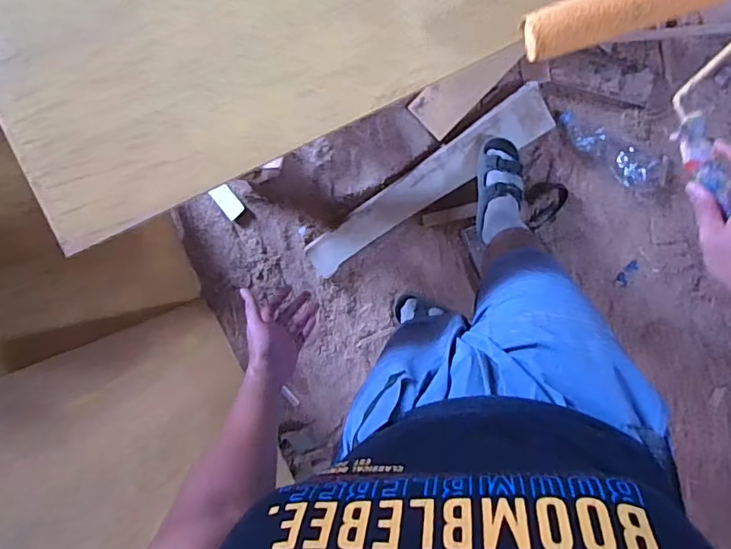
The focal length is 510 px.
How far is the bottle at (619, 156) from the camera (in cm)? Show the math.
Edge pixels: (556, 123), (670, 173)
Actual span ≈ 33.0 cm
Apparent span = √((670 - 556)² + (173 - 123)²) = 124 px
Depth = focal length · actual span / apparent span = 510 · 33.0 / 124 = 135.7 cm
